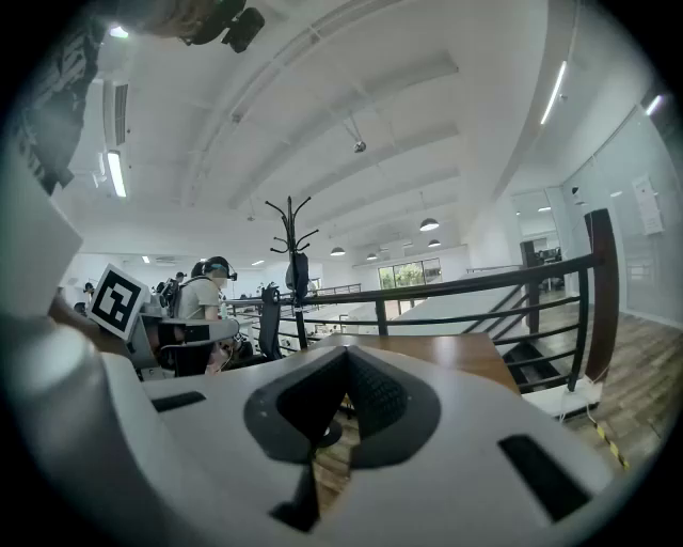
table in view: yep
